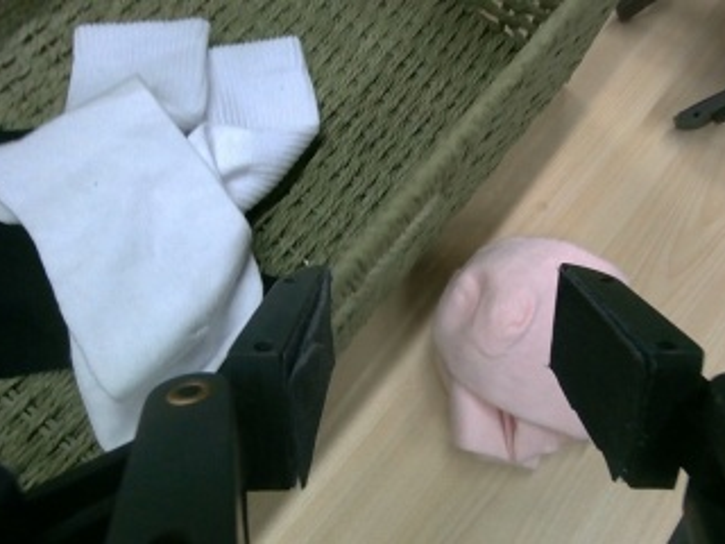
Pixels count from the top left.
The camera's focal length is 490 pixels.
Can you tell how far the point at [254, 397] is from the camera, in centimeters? Around 7.4 cm.
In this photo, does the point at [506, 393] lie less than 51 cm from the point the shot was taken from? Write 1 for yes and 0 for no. 1
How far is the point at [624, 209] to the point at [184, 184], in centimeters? Around 23.7 cm.
